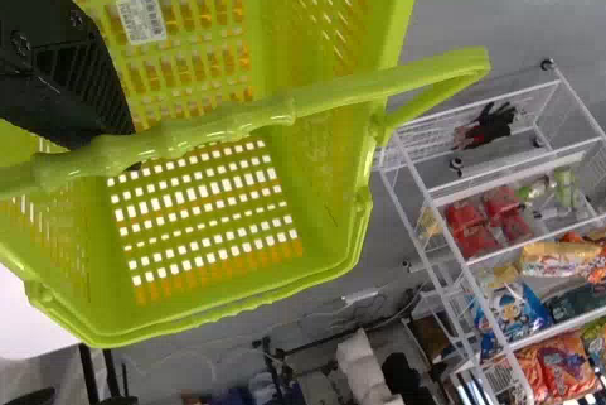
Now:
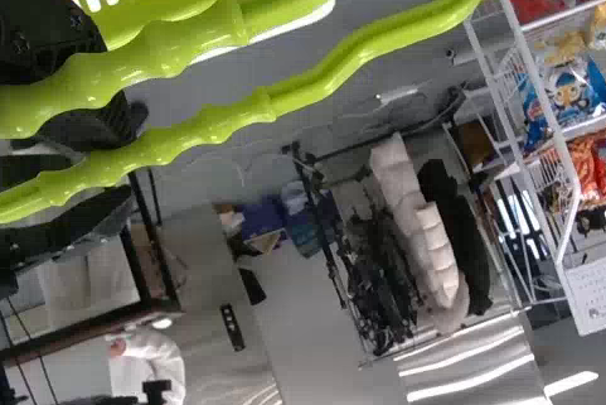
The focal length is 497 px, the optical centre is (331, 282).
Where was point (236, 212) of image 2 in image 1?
[202, 404]
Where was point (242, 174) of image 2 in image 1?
[213, 367]
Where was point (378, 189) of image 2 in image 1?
[345, 382]
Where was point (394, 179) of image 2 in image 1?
[360, 373]
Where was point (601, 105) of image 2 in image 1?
[539, 320]
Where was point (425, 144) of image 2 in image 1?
[386, 338]
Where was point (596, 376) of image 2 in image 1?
out of view
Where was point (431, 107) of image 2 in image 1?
[391, 306]
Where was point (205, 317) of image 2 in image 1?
out of view
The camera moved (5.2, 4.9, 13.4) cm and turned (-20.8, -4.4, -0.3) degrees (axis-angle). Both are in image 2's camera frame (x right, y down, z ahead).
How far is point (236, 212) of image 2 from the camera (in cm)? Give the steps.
In image 1: (202, 404)
Lens distortion: small
Corrected for the turn = (202, 404) rotated by (20.8, 4.4, 0.3) degrees = (245, 220)
Parallax in x = 245 − 236 = 9 px, too small to triangulate
Estimated depth ≈ 410.8 cm
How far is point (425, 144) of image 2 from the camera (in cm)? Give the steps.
In image 1: (386, 338)
Lens distortion: small
Corrected for the turn = (386, 338) rotated by (20.8, 4.4, 0.3) degrees = (428, 155)
Parallax in y = 155 − 144 = 11 px
Pixels from centre = 155 − 282 = -127 px
Depth = (focal length × move down − pixels from centre × move ahead) ÷ parallax = (497 × 4.9 − (-127) × 13.4) ÷ 11 = (2435.3 − (-1701.8)) ÷ 11 = 4137.1 ÷ 11 = 376.1 cm
